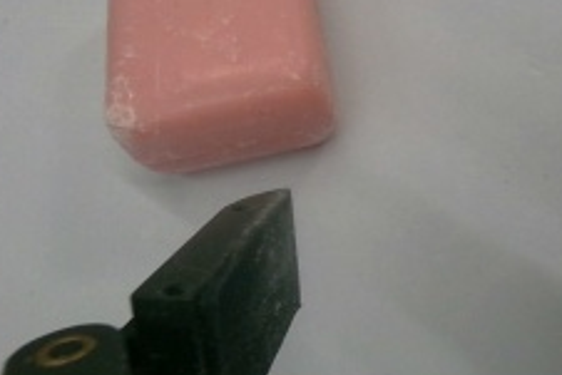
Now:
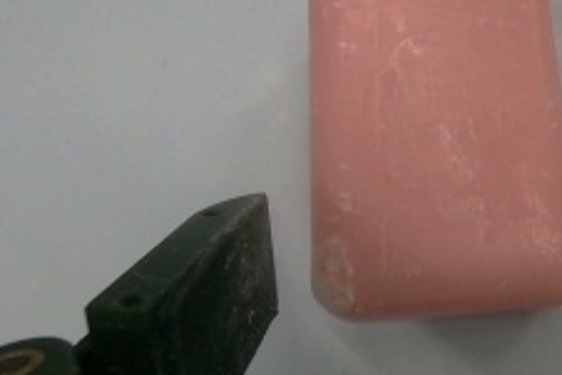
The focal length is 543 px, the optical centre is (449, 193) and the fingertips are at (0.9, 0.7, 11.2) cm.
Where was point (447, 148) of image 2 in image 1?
[209, 6]
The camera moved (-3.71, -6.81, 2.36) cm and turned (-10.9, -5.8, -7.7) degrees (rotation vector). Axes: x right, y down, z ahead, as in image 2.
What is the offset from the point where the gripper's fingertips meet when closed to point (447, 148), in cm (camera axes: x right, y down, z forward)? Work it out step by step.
In image 1: (209, 6)
Lens distortion: small
With the camera's turn undone = (209, 6) rotated by (10.9, 5.8, 7.7) degrees = (288, -139)
Parallax in y = -139 − 148 = -287 px
Pixels from centre = -139 − 193 = -332 px
Depth = (focal length × move down − pixels from centre × move ahead) / parallax = (543 × (-6.81) − (-332) × 2.36) / (-287) = (-3697.83 − (-783.52)) / (-287) = -2914.31 / (-287) = 10.2 cm
Right of the camera = (x − centre x) × depth / focal length = (447 − 449) × 10.2 / 543 = 0.0 cm
Down from the camera = (y − centre y) × depth / focal length = (148 − 193) × 10.2 / 543 = -0.8 cm
Offset = (right, down, depth) − fingertips = (0.0, -0.8, 10.2) − (0.9, 0.7, 11.2) = (-0.9, -1.5, -1.0) cm
Would the fingertips close on that exact spot? maybe
